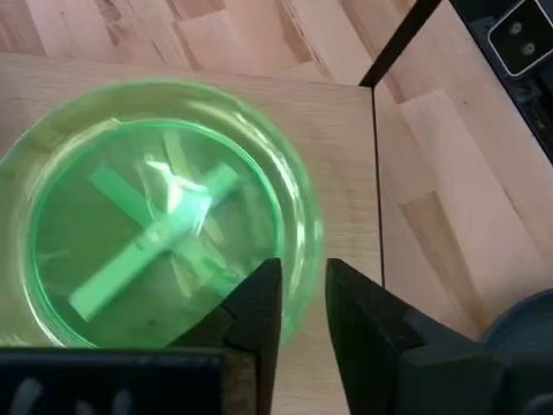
- jaw tips to the translucent green plate at pixel (151, 225) forward along the approach axis: 8cm
- the translucent green plate at pixel (151, 225) left or right of hand: left
